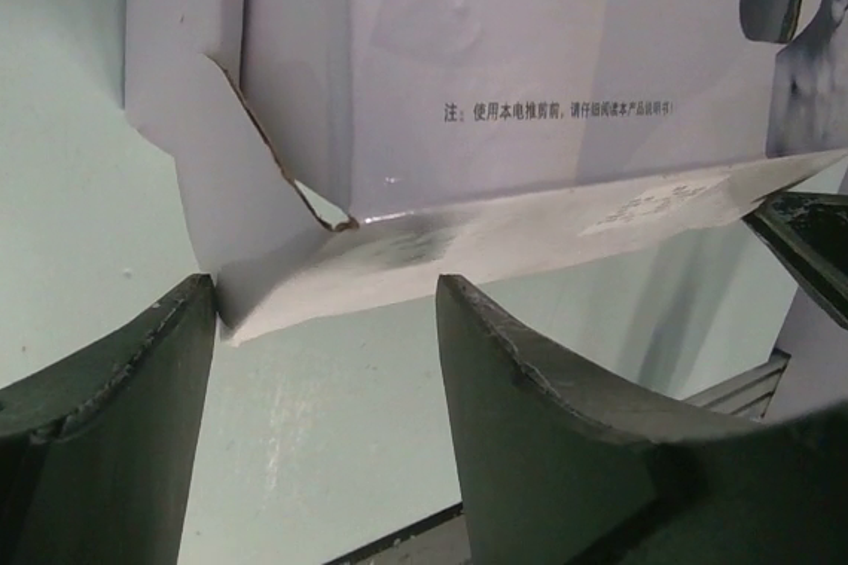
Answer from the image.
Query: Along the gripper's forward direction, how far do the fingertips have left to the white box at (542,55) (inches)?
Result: 1.2
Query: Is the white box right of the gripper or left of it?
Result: right
